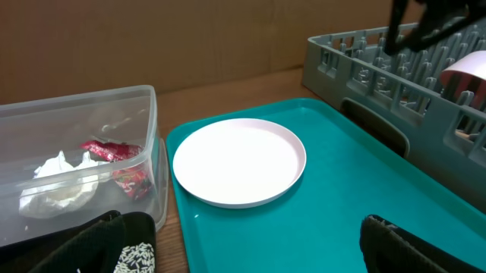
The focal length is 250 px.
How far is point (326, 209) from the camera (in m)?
0.292
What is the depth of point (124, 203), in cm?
24.5
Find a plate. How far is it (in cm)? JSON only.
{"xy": [238, 163], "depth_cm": 36.1}
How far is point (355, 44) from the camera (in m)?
0.594
